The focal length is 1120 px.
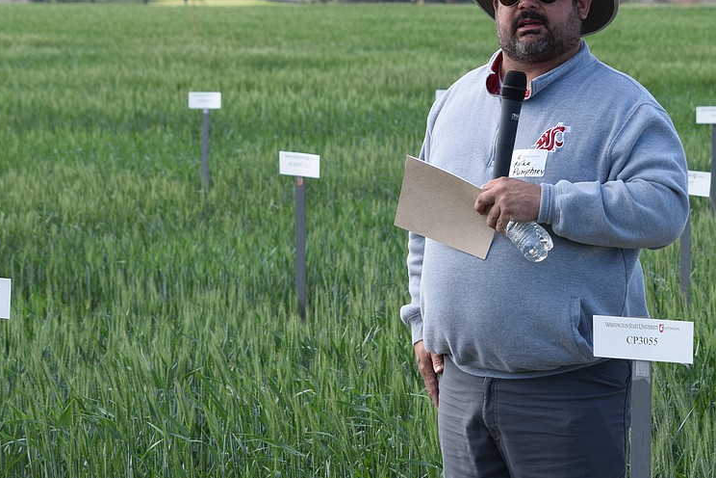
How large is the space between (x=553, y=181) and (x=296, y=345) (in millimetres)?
2190

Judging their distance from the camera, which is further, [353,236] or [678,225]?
[353,236]

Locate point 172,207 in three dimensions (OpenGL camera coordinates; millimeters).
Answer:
(-1225, 208, -7453)

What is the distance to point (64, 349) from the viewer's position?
4.27 metres

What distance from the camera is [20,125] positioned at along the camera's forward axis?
12.2m

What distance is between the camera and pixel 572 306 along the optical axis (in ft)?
7.34

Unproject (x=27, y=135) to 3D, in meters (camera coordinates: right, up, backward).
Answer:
(-3.19, 1.00, -10.87)

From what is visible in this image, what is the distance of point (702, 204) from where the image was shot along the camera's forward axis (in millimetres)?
7370

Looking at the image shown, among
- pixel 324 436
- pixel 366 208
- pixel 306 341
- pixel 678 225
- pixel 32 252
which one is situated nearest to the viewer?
pixel 678 225

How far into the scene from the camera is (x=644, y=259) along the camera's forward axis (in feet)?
19.2

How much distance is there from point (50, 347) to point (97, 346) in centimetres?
20

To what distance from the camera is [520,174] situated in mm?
2269

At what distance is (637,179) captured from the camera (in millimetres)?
2212

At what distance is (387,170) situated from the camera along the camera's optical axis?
8828mm

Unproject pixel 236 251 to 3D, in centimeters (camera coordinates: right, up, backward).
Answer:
(-65, -6, -605)

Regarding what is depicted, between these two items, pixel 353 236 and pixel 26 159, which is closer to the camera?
pixel 353 236

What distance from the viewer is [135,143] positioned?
34.3 ft

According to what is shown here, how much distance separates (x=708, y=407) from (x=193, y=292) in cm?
252

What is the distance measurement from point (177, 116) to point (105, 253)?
7.00 meters

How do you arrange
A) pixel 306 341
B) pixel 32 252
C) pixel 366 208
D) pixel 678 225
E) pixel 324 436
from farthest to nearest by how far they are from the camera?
pixel 366 208
pixel 32 252
pixel 306 341
pixel 324 436
pixel 678 225

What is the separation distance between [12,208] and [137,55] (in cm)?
1610

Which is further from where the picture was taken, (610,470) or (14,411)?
(14,411)

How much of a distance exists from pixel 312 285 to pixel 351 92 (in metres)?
9.44
